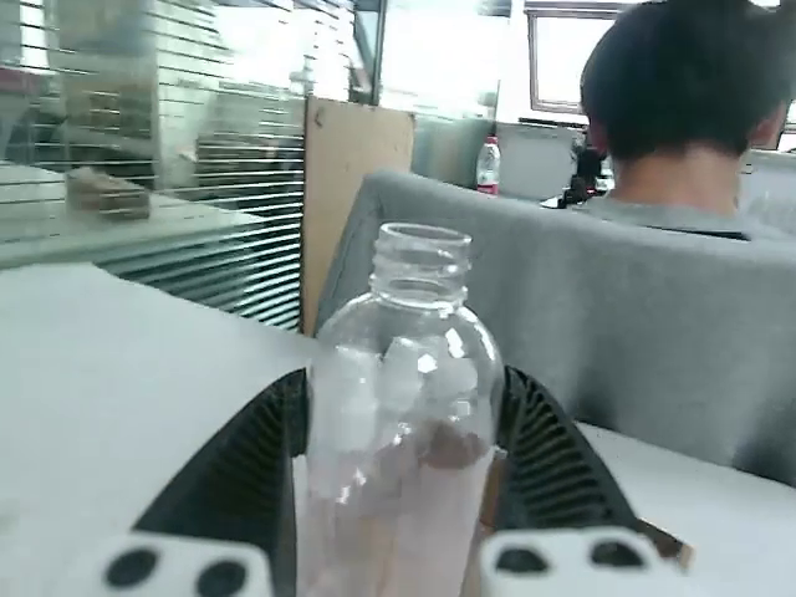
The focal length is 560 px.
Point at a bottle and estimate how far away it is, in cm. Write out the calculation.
Pixel: (404, 378)
Edges: (311, 407), (496, 417)
Size in pixels = √((496 - 311)² + (417 - 407)²) = 185 px
True size ≈ 4.1 cm
Depth = focal length × true size / size in pixels = 560 × 4.1 / 185 = 12.4 cm
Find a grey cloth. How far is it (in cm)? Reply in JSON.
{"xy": [659, 332], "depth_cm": 42.4}
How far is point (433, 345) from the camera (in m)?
0.12
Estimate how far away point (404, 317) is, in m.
0.12
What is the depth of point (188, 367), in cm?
52.5
